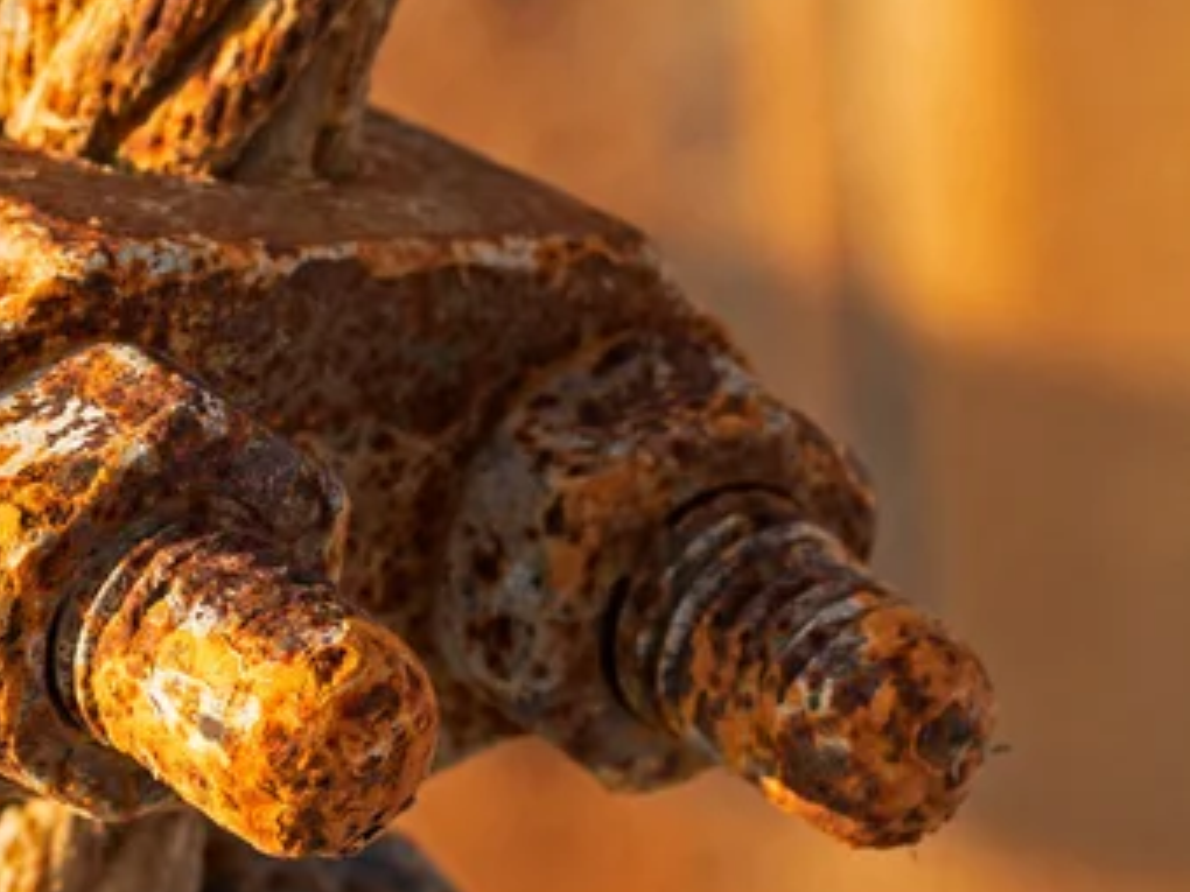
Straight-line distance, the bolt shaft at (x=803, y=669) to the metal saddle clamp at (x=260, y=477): 3 cm.
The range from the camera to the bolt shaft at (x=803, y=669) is 21 cm.
